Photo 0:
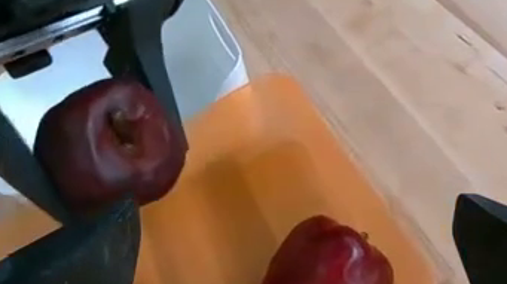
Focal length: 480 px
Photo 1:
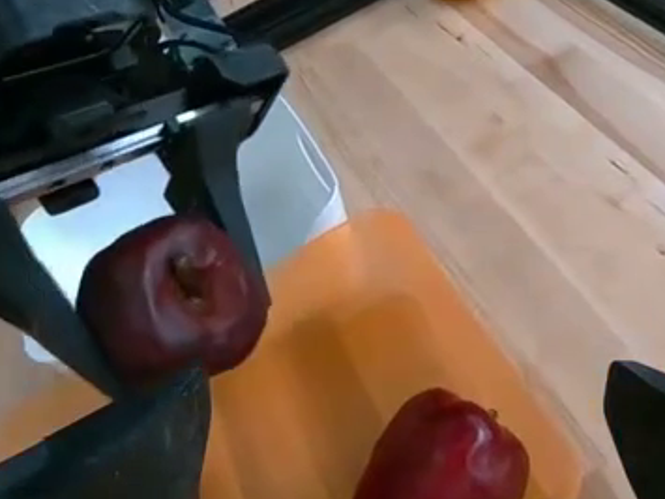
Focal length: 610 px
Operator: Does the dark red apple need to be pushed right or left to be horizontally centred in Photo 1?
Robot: Right
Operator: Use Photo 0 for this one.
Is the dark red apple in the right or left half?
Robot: Left
